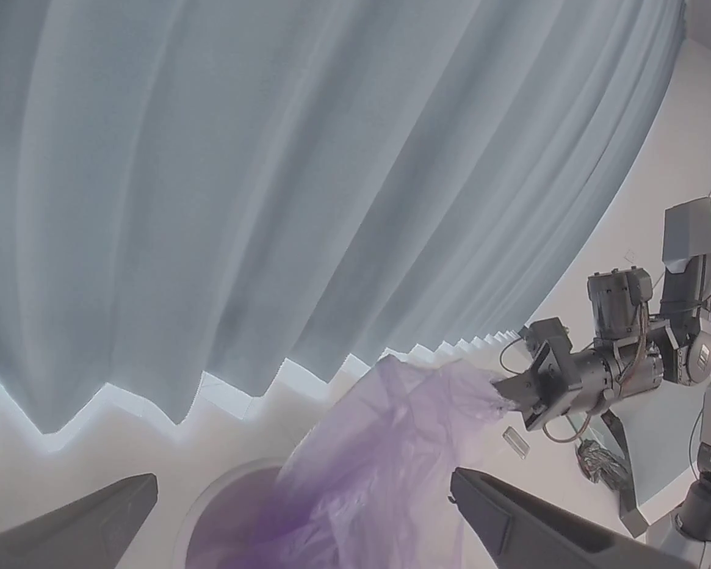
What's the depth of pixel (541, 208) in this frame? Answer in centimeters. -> It's 103.0 cm away.
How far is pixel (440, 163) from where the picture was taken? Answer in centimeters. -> That's 53.7 cm.
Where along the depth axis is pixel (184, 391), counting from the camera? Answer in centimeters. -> Estimated at 39.7 cm.
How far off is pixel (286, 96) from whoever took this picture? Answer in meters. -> Its depth is about 0.258 m.
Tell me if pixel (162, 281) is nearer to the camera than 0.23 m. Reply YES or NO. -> NO
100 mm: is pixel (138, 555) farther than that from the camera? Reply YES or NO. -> YES
